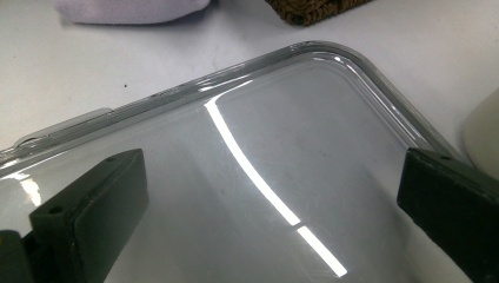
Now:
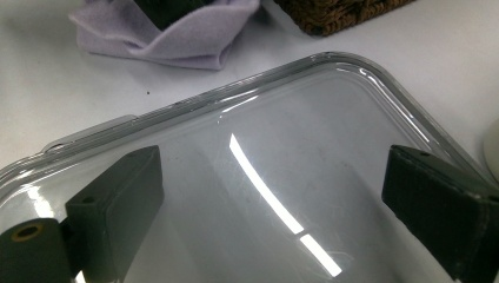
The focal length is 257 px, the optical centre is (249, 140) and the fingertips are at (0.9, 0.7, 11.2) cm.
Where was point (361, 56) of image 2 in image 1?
[344, 45]
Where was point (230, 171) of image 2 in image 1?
[214, 165]
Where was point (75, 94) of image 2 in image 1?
[51, 88]
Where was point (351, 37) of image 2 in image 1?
[333, 26]
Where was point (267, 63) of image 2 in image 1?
[246, 52]
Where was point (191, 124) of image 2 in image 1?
[168, 116]
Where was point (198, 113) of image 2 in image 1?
[176, 105]
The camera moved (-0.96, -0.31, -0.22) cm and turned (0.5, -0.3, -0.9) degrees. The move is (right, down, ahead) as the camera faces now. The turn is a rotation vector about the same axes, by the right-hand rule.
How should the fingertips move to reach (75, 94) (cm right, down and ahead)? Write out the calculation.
Same point in image 1: (51, 88)
Lens distortion: small
Corrected for the turn = (51, 88) rotated by (-0.5, 0.3, 0.9) degrees = (54, 87)
Parallax in x = 54 - 75 = -21 px
Pixels from centre = 54 - 249 = -195 px
Depth = (focal length · move right - pixels from centre · move ahead) / parallax = (257 · (-0.96) - (-195) · (-0.22)) / (-21) = (-246.72 - 42.9) / (-21) = -289.62 / (-21) = 13.8 cm
Right of the camera = (x - centre x) · depth / focal length = (75 - 249) · 13.8 / 257 = -9.3 cm
Down from the camera = (y - centre y) · depth / focal length = (94 - 140) · 13.8 / 257 = -2.5 cm
From the fingertips = (right, down, depth) - fingertips = (-9.3, -2.5, 13.8) - (0.9, 0.7, 11.2) = (-10.2, -3.2, 2.6) cm
Between the fingers? no
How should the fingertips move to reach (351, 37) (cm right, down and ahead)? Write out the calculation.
Same point in image 1: (333, 26)
Lens distortion: small
Corrected for the turn = (333, 26) rotated by (-0.5, 0.3, 0.9) degrees = (336, 30)
Parallax in x = 336 - 351 = -15 px
Pixels from centre = 336 - 249 = 87 px
Depth = (focal length · move right - pixels from centre · move ahead) / parallax = (257 · (-0.96) - 87 · (-0.22)) / (-15) = (-246.72 - (-19.14)) / (-15) = -227.58 / (-15) = 15.2 cm
Right of the camera = (x - centre x) · depth / focal length = (351 - 249) · 15.2 / 257 = 6.0 cm
Down from the camera = (y - centre y) · depth / focal length = (37 - 140) · 15.2 / 257 = -6.1 cm
From the fingertips = (right, down, depth) - fingertips = (6.0, -6.1, 15.2) - (0.9, 0.7, 11.2) = (5.1, -6.8, 4.0) cm
Between the fingers? no
